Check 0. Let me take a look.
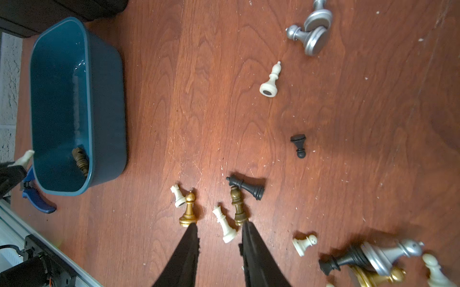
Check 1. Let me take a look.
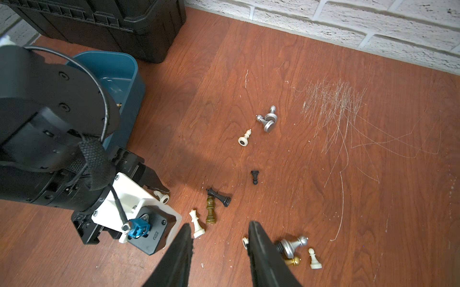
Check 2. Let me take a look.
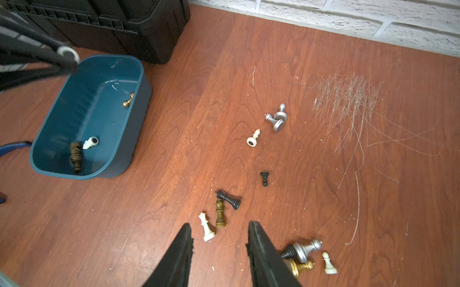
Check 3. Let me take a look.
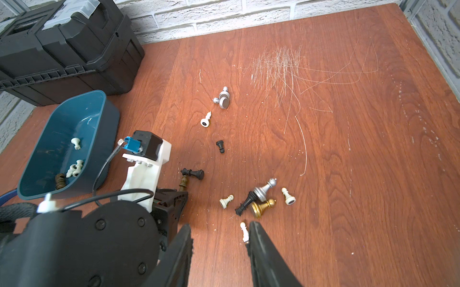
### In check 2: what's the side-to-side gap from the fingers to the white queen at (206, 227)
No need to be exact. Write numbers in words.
Three centimetres to the left.

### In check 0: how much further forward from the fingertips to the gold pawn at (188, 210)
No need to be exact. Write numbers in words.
Ten centimetres.

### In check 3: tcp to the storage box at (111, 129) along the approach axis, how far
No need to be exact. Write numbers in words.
Thirty centimetres.

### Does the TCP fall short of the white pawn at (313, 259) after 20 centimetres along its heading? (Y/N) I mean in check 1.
N.

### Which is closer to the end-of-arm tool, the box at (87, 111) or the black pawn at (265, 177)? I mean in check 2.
The black pawn.

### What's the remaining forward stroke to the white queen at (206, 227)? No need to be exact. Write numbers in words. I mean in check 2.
Twelve centimetres.

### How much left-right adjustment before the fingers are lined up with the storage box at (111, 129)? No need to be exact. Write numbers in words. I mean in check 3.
Twenty-eight centimetres to the left.

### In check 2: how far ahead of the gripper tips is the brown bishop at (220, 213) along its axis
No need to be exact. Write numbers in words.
Thirteen centimetres.

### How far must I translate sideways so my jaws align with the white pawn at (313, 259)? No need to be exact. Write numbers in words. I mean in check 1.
Fourteen centimetres to the right.

